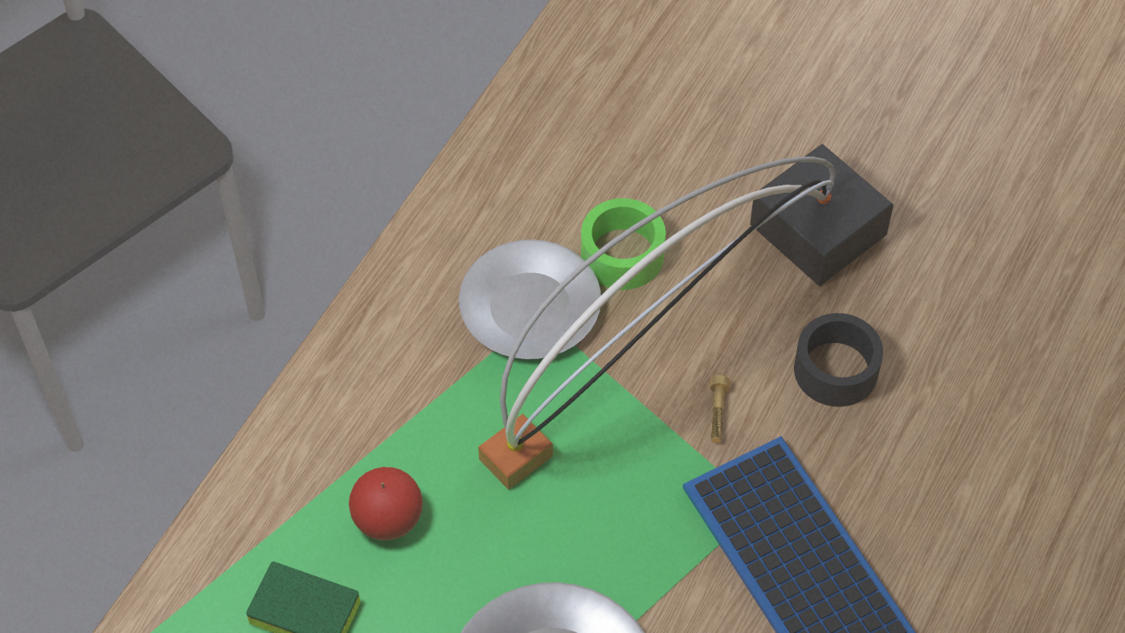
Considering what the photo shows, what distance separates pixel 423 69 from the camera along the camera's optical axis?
389.8 cm

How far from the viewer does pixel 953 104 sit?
266.6cm

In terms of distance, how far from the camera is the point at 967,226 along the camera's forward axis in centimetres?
256.5

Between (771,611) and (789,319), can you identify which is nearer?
(771,611)

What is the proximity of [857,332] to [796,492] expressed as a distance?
21.8 cm

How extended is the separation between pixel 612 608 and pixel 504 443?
229 millimetres

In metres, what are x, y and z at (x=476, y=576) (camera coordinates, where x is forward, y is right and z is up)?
(2.311, -0.095, -0.287)

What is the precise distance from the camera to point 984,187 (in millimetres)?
2596

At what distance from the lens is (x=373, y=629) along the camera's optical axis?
2.277m

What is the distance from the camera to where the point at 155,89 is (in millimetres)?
3288

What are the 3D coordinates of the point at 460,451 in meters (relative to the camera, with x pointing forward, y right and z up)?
(2.396, -0.116, -0.154)

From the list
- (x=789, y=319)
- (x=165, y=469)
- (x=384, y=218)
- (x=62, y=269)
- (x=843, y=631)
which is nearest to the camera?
(x=843, y=631)

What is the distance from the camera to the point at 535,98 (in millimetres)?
2673

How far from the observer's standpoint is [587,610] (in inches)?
89.59

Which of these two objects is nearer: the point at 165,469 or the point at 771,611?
the point at 771,611

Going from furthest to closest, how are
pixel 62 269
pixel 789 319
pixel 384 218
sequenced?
pixel 384 218 > pixel 62 269 > pixel 789 319

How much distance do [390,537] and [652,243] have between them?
48.4 centimetres

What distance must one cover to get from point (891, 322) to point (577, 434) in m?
0.405

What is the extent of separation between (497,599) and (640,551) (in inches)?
6.76

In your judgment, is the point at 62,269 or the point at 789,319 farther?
the point at 62,269

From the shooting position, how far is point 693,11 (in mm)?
2750

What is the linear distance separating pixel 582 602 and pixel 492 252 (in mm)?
469

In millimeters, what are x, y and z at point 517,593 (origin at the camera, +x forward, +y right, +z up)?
(2282, -49, -302)
